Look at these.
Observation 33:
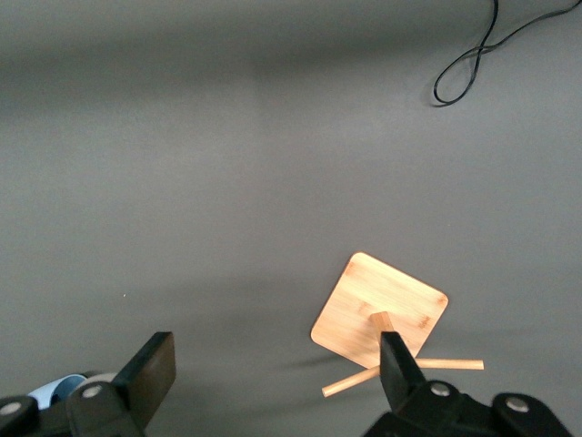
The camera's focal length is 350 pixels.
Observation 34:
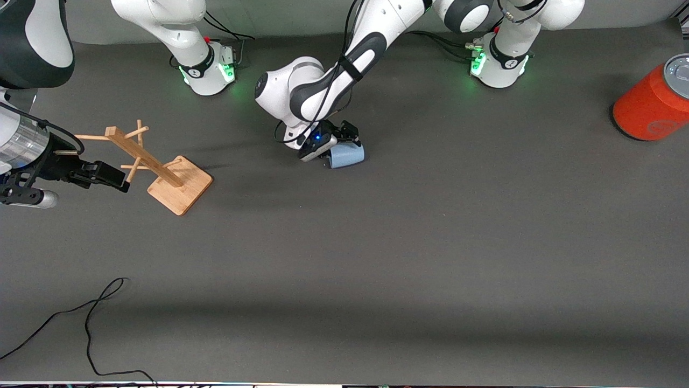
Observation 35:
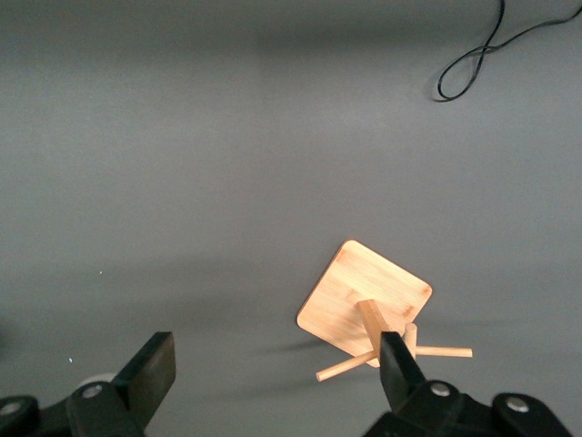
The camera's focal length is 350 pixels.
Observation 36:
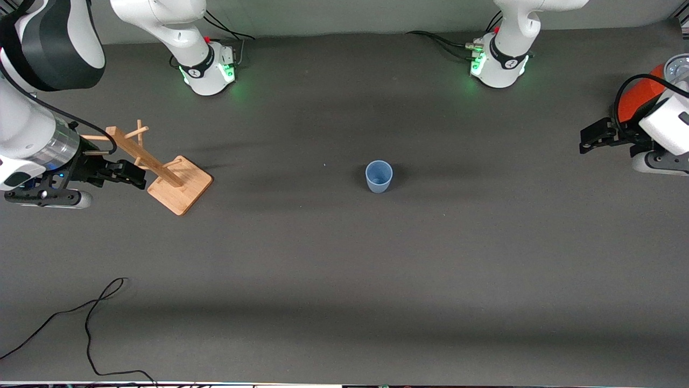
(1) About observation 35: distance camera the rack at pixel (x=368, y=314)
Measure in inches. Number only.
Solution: 19.7
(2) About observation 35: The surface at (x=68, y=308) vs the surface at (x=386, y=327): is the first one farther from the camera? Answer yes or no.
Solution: Yes
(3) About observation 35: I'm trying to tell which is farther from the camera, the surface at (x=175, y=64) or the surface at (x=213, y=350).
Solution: surface at (x=213, y=350)
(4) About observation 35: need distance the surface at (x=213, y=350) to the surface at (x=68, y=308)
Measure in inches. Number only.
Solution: 9.4
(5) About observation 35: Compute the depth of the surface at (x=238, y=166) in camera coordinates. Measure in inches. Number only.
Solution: 20.4
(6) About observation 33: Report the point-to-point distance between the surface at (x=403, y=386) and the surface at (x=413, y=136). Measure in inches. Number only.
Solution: 17.7
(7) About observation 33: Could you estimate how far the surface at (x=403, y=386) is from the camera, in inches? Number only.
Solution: 4.6
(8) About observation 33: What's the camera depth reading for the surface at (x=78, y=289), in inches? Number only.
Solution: 23.0
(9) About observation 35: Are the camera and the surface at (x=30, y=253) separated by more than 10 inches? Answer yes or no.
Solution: Yes
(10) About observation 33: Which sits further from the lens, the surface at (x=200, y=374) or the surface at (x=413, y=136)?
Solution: surface at (x=200, y=374)
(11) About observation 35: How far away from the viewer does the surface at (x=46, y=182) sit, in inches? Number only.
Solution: 20.4
